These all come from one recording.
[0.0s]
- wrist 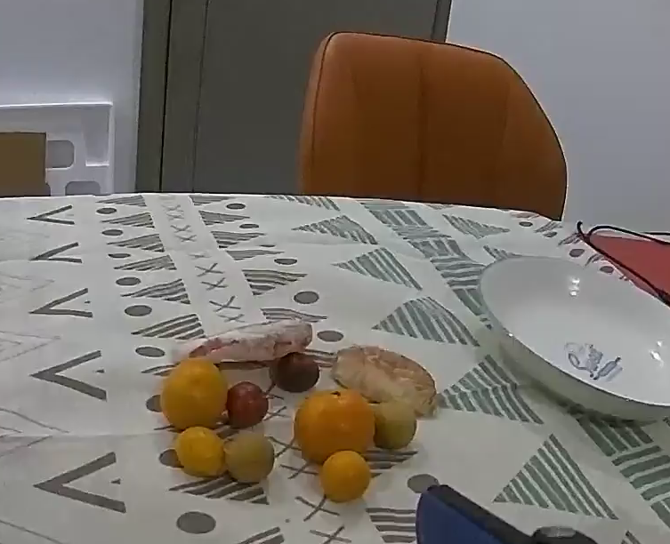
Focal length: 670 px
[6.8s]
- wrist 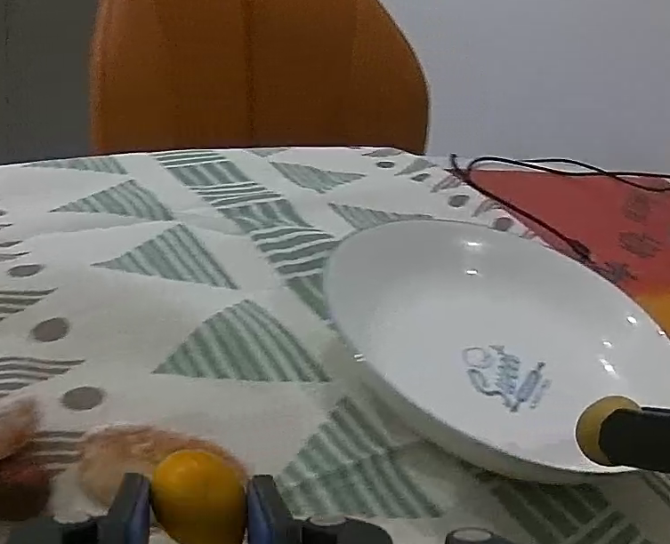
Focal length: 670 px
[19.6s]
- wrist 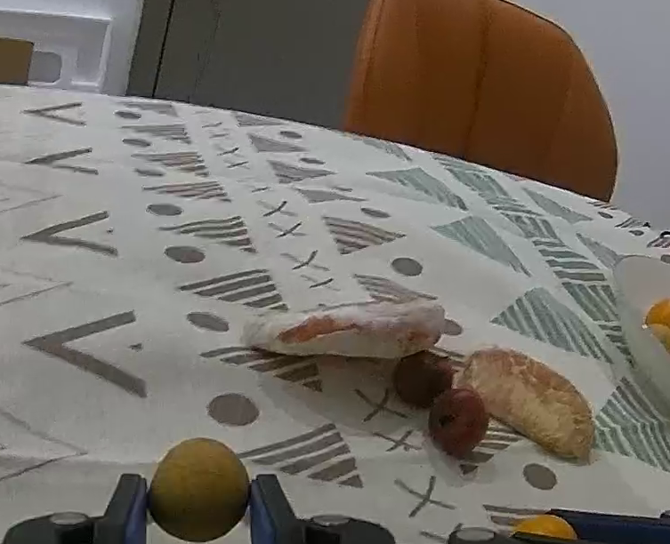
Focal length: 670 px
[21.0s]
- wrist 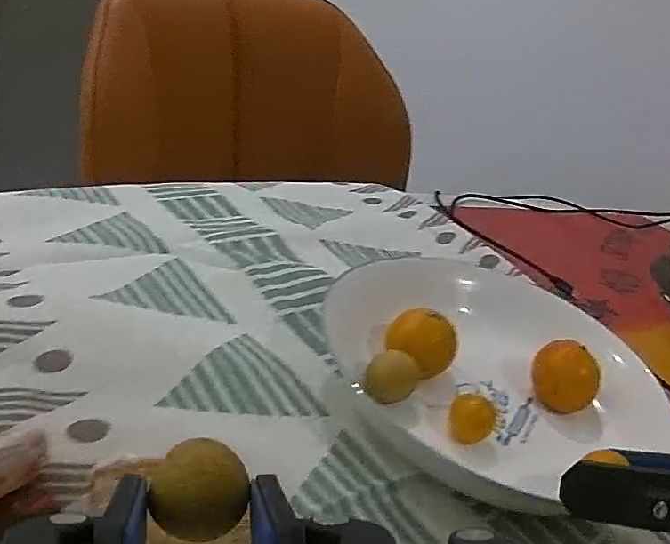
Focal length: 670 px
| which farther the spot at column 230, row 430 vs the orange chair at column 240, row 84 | orange chair at column 240, row 84 |
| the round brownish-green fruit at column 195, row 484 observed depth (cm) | 13.2 |
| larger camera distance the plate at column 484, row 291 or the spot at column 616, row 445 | plate at column 484, row 291 |
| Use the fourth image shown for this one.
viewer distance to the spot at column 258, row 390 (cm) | 30.9 |
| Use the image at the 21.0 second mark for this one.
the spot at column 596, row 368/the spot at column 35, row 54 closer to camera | spot at column 596, row 368 |
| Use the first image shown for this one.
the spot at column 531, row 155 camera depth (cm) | 103.1 |
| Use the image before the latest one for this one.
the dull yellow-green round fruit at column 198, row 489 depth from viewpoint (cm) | 13.2 |
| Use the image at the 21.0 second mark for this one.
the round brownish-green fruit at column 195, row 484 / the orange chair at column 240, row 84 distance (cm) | 74.9 |
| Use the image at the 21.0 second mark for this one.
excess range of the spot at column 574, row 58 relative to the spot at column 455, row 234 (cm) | 46.4 |
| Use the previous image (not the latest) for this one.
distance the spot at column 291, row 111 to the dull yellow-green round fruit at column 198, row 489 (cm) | 172.6 |
